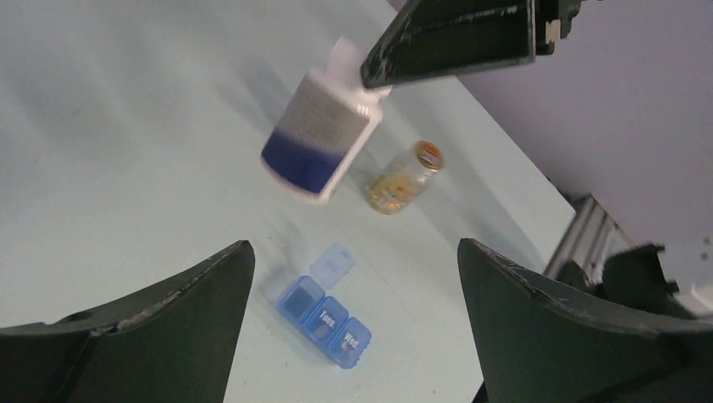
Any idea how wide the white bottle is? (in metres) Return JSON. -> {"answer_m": 0.047}
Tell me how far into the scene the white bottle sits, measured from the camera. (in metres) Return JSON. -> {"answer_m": 0.195}
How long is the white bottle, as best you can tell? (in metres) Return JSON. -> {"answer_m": 0.076}
